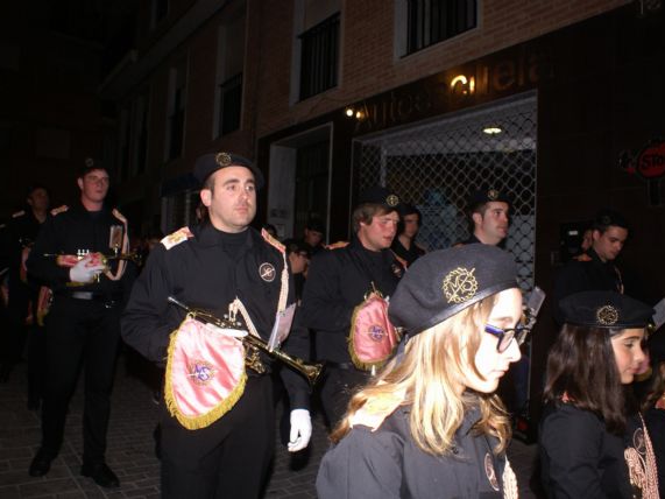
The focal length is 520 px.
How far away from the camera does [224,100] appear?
14.2 m

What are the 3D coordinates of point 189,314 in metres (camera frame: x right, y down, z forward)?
(-0.72, 0.33, 2.59)

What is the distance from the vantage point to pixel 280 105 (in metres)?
11.2

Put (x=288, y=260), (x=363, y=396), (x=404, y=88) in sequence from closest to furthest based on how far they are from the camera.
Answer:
1. (x=363, y=396)
2. (x=288, y=260)
3. (x=404, y=88)

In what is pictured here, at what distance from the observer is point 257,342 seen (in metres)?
2.65

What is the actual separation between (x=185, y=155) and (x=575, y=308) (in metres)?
14.4

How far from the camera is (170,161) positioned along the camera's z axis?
54.9ft

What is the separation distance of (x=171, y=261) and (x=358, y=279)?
1.72m

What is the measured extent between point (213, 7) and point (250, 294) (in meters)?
13.7

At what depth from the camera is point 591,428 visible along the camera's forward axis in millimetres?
2327

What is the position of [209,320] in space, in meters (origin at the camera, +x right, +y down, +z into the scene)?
(-0.62, 0.35, 2.58)

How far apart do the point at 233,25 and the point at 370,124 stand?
757 cm

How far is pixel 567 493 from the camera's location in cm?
221

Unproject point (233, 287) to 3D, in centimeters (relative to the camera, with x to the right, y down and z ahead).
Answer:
(-54, 20, 278)

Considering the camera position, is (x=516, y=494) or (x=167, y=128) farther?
(x=167, y=128)

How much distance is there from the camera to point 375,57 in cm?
867

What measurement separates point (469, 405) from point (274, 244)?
1726mm

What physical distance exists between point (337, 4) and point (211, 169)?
27.7 ft

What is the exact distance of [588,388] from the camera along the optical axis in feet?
8.18

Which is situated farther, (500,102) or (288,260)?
(500,102)

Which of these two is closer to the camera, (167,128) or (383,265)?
(383,265)

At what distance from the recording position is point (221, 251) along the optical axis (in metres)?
2.83

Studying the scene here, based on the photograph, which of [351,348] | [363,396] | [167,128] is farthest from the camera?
[167,128]
